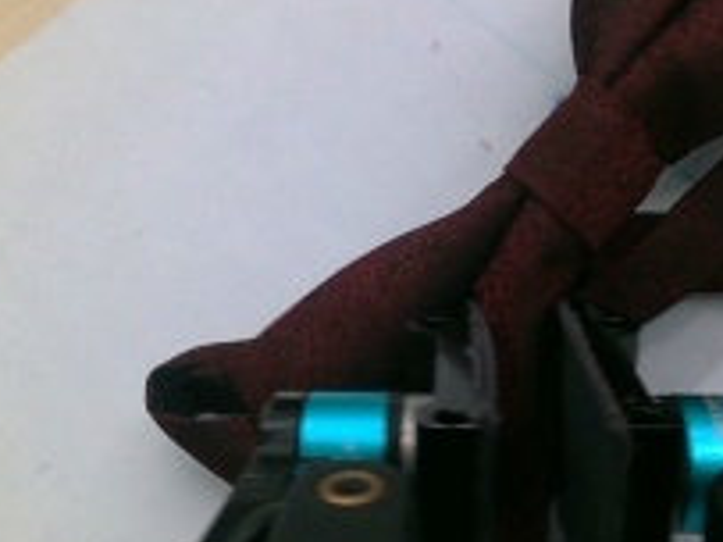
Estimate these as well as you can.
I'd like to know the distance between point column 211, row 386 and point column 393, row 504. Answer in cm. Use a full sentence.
The 3D distance between point column 211, row 386 and point column 393, row 504 comes to 5.2 centimetres.

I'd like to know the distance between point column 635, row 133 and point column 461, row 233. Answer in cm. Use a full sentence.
The 3D distance between point column 635, row 133 and point column 461, row 233 comes to 2.4 centimetres.

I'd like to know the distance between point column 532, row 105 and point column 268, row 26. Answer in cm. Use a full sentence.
The 3D distance between point column 532, row 105 and point column 268, row 26 comes to 6.2 centimetres.

